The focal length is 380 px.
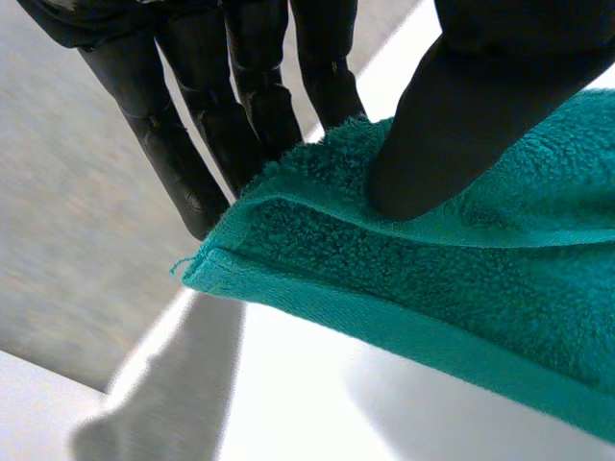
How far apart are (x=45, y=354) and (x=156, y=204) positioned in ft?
1.001

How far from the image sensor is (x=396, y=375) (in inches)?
10.51

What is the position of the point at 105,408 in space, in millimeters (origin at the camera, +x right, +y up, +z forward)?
(-329, -284, 606)

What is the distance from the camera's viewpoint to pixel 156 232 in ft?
2.118

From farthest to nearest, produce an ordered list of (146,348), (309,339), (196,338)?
1. (146,348)
2. (196,338)
3. (309,339)

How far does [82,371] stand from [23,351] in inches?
3.70

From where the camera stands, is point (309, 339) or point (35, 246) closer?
point (309, 339)

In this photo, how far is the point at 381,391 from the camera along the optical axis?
0.267 meters

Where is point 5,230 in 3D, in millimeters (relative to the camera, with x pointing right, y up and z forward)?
(-448, 6, 552)

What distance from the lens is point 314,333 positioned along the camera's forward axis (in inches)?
13.93

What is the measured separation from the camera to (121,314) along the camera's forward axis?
0.651 m

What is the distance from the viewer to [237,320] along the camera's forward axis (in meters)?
0.450

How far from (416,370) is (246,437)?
6.75 inches

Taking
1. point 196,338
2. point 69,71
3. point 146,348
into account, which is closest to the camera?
point 196,338

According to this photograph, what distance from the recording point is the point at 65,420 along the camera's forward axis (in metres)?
0.539

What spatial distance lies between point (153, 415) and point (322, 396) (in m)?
0.200

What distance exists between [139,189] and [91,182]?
0.070 metres

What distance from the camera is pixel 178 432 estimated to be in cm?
36.3

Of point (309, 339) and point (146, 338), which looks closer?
point (309, 339)

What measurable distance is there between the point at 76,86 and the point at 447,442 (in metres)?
0.635

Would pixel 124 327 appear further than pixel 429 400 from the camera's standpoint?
Yes

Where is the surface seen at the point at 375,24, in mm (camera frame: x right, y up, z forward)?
(131, 410, 732)

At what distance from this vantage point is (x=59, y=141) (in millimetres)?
556
